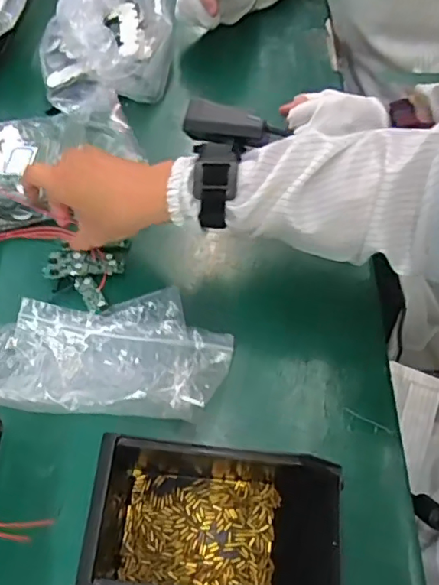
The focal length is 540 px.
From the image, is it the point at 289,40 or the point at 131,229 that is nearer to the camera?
the point at 131,229

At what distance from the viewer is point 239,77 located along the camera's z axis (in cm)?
72.1

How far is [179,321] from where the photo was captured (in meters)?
0.520

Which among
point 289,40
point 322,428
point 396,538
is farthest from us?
point 289,40

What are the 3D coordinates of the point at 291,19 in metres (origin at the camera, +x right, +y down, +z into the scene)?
(0.087, -0.344, 0.772)

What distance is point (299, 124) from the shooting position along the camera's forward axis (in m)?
0.602

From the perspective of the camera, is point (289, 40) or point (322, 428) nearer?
point (322, 428)

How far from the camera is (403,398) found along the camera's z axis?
1.970 feet

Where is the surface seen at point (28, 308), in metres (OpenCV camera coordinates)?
(-0.181, 0.017, 0.501)

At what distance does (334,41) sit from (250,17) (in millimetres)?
115

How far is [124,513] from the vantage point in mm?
416

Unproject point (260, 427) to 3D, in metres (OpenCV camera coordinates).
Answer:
(0.034, 0.119, 0.460)

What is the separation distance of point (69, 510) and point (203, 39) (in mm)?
632

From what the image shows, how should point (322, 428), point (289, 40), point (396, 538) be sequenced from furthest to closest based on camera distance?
point (289, 40) > point (322, 428) > point (396, 538)

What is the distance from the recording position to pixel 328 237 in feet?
1.447

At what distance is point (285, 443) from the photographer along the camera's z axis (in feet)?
1.493

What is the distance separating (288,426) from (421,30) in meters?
0.454

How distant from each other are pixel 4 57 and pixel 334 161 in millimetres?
576

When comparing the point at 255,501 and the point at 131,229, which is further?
the point at 131,229

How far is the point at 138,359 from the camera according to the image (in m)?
0.497

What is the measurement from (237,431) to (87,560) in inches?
6.68

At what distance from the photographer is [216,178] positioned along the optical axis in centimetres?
45.7

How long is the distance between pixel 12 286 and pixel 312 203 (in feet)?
1.063
